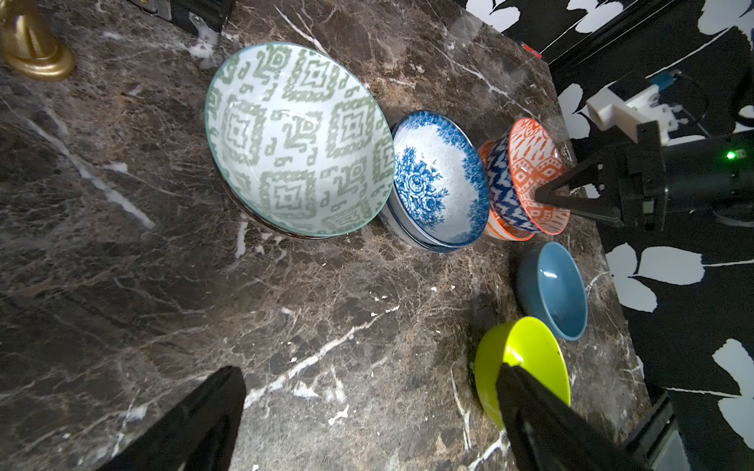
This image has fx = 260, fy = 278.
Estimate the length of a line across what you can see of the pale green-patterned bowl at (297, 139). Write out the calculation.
Physical span: about 11.6 cm
Edge pixels: (256, 44), (342, 234)
Span in the image = sqrt((342 - 256)^2 + (234 - 44)^2) = 209 px
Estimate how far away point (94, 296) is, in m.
0.15
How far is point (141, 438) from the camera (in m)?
0.06
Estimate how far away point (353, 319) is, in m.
0.23
